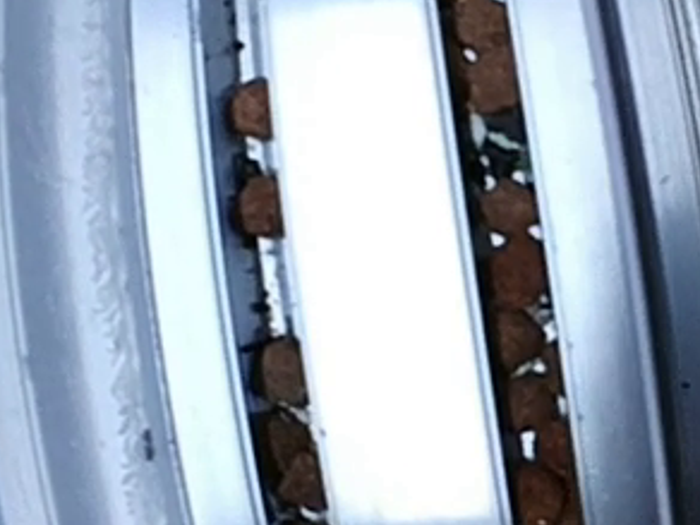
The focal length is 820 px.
Estimate how far from the lens pixel (411,396) is.
Options: 5 centimeters | 1 centimeter | 9 centimeters | 3 centimeters
Answer: 9 centimeters
How far away does pixel (308,63) sit from the point where this was shot?
Options: 10 centimeters | 45 centimeters | 21 centimeters
Answer: 10 centimeters
How far into the scene is pixel (430,399), counting from the camera?
Options: 3 centimeters | 5 centimeters | 9 centimeters
Answer: 9 centimeters
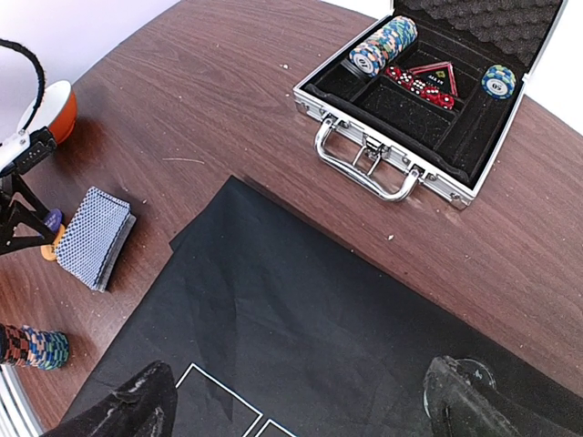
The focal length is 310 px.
Estimate how far from the lens pixel (216,312) is.
Options: 52 centimeters | 24 centimeters | 11 centimeters
Answer: 24 centimeters
How far away does pixel (267,293) sit from the point where this was shot?
Options: 36 centimeters | 24 centimeters
Answer: 24 centimeters
How far into the scene is pixel (307,320), counting from the camera?
Options: 23 centimeters | 16 centimeters
Answer: 23 centimeters
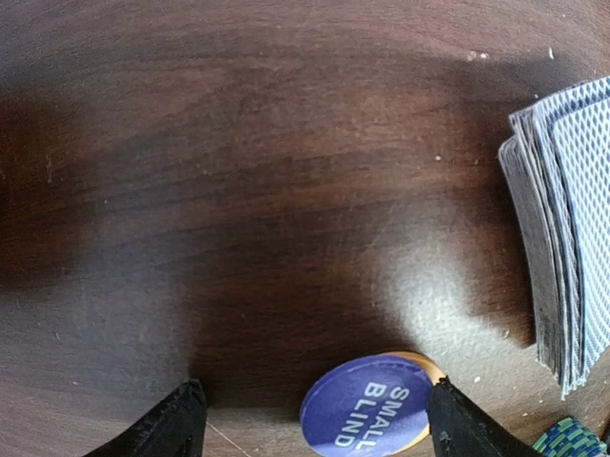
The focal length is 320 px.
Estimate how far from the lens pixel (543,345) is.
Options: 9 centimeters | 14 centimeters | 6 centimeters
Answer: 9 centimeters
How far away does pixel (549,188) sit from the point where this was shot?
Options: 13 centimeters | 6 centimeters | 3 centimeters
Answer: 6 centimeters
How far into the scene is pixel (235,353), counting from the camera?
Options: 93 centimeters | 43 centimeters | 9 centimeters | 20 centimeters
Answer: 9 centimeters
